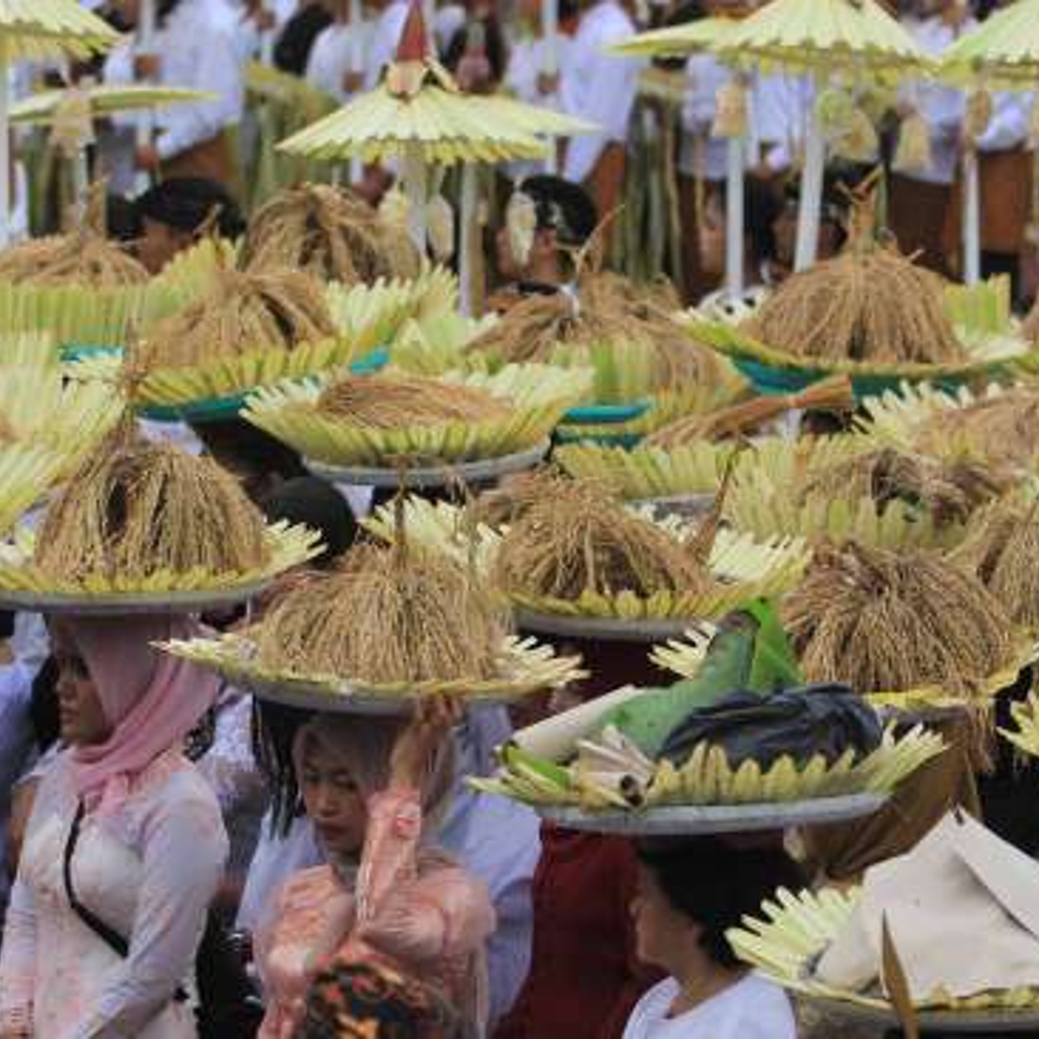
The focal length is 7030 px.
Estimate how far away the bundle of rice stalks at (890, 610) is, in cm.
1079.4
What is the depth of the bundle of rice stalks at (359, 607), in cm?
1054.2
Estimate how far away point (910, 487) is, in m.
13.074
